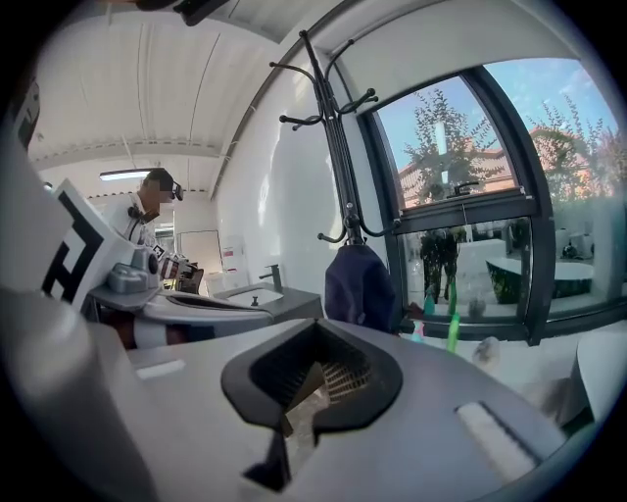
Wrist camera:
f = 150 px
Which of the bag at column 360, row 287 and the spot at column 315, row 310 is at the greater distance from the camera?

The spot at column 315, row 310, by depth.

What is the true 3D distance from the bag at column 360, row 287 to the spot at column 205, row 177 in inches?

It comes to 161.5 in.

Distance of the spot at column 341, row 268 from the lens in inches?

Estimated at 8.6 in.

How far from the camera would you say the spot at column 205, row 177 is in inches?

111.0 in, roughly.

